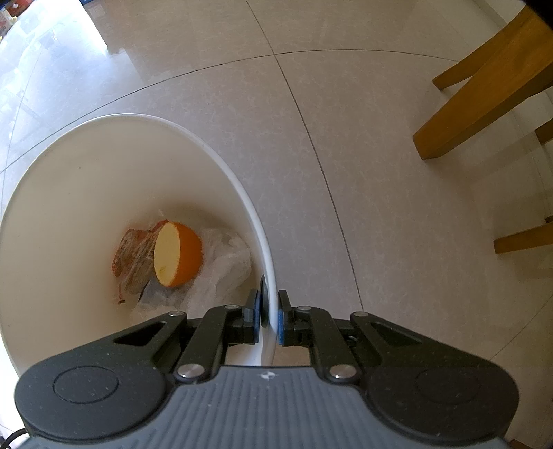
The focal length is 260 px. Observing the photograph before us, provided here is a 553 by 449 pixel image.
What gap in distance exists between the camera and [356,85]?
1.364ft

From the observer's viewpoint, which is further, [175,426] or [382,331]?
[382,331]

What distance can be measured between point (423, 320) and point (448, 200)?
21.6cm

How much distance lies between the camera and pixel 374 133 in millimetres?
398

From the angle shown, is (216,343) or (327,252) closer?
(216,343)

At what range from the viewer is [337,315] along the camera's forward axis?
0.343 metres

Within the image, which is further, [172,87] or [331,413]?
[172,87]

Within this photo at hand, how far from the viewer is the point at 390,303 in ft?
1.147

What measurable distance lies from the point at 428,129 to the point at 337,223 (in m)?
0.231

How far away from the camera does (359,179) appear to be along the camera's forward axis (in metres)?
0.380

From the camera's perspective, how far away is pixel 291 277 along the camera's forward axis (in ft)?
1.147

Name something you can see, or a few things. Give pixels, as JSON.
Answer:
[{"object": "brown wrapper", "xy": [133, 259]}, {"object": "clear plastic bag", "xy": [227, 262]}]

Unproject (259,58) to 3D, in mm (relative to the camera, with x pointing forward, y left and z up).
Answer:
(416, 36, 348)

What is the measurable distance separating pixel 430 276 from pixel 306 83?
39.8cm

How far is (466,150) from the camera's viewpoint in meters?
0.409

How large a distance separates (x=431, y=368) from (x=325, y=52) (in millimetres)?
566

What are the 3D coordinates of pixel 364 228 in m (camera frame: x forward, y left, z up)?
(0.367, -0.128, 0.012)

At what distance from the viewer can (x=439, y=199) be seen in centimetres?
38.4
